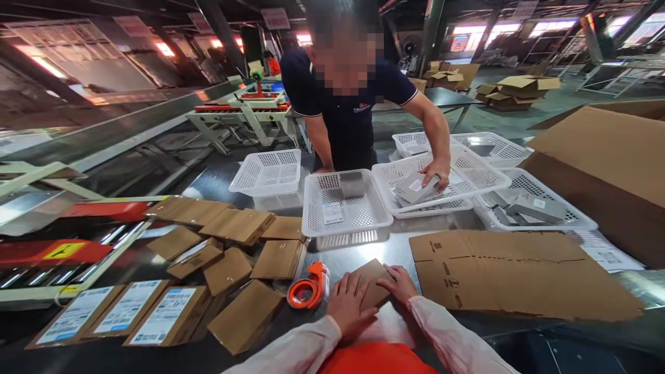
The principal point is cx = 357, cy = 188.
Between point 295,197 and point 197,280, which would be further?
point 295,197

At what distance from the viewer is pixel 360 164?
4.163 ft

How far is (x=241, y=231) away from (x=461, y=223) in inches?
35.17

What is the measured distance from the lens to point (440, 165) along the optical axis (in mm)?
580

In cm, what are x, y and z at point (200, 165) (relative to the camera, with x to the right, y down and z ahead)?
(-230.5, -45.7, 242.6)

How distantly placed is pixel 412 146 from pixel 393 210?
0.75 m

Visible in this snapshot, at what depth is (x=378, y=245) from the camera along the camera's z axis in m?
2.01

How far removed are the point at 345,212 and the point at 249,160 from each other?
715 mm

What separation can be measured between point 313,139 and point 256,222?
1.771 ft

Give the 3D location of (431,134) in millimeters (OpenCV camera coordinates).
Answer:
(281, -268, 622)

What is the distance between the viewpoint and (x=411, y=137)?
1110 millimetres

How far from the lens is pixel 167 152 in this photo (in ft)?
8.23

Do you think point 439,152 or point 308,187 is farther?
point 308,187

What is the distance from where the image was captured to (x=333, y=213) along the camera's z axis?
727 mm

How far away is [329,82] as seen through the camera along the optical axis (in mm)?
492

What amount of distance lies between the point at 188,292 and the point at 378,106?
8.697 ft

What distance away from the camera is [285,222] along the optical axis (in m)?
0.62

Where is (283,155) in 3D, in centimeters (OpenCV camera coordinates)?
(-45.1, -27.3, 101.8)

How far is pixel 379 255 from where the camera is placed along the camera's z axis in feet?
6.70

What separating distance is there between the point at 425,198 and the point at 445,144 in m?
0.28
